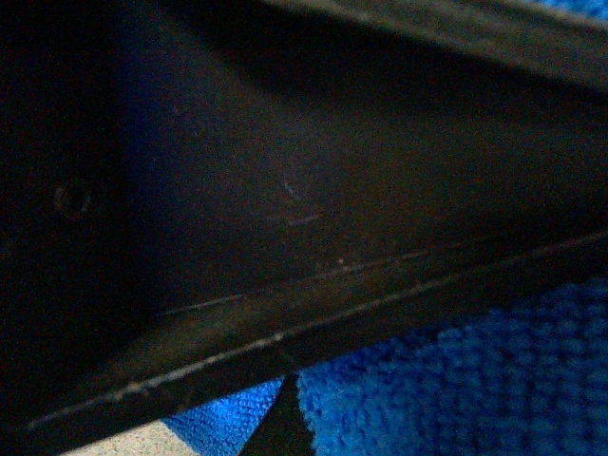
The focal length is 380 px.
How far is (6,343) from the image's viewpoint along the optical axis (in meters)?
0.071

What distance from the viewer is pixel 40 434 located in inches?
1.96

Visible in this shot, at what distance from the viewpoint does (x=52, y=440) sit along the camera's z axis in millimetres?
51

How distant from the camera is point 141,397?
63mm

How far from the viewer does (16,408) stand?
0.075 metres

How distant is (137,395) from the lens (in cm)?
6.1
